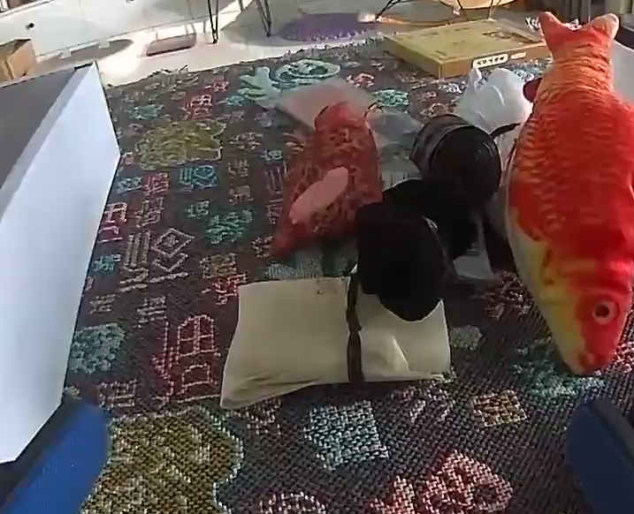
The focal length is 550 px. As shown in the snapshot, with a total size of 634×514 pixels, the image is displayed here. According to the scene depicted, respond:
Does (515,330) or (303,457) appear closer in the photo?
(303,457)

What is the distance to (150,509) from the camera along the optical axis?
224mm

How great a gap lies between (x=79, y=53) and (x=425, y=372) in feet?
9.500

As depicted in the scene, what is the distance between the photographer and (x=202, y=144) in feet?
1.644

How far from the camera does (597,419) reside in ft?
0.297

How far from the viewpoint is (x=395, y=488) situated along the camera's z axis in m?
0.223

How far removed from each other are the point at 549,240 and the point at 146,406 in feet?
0.757

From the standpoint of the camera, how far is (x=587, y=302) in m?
0.255

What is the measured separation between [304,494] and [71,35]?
118.10 inches

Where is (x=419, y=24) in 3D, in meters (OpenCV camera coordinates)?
(0.468, -1.073, 2.326)

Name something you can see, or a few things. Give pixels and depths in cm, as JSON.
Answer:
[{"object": "cream pouch", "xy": [335, 347], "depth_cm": 25.7}, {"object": "flat yellow box", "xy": [459, 47], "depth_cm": 60.4}, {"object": "orange plush fish", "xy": [587, 206], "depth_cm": 26.1}, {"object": "red patterned pouch", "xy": [335, 179], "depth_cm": 34.1}]

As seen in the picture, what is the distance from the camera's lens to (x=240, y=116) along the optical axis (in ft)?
1.797

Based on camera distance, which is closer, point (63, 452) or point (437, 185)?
point (63, 452)

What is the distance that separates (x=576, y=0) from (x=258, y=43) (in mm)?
1626

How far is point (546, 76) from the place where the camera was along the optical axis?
30.9 cm

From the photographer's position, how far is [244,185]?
435 mm

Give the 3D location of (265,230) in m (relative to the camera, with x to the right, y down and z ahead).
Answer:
(-0.036, -0.018, 0.384)
